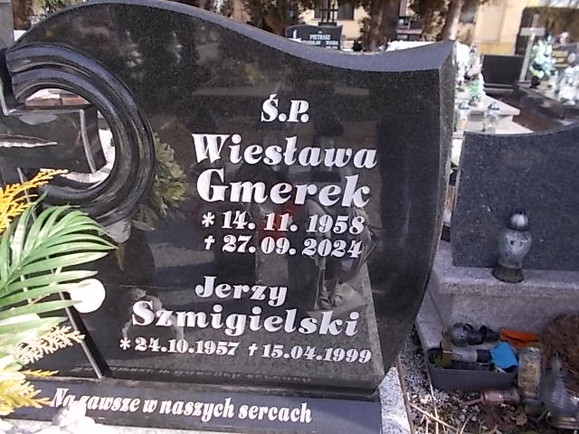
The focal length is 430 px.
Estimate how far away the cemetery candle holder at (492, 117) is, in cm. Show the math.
Edges: (494, 101), (489, 132)
Physical size ≈ 27.1 cm
Size in the image = √((494 − 489)² + (132 − 101)²) = 31 px
Depth = focal length × physical size ÷ size in the image = 430 × 27.1 ÷ 31 = 375.9 cm
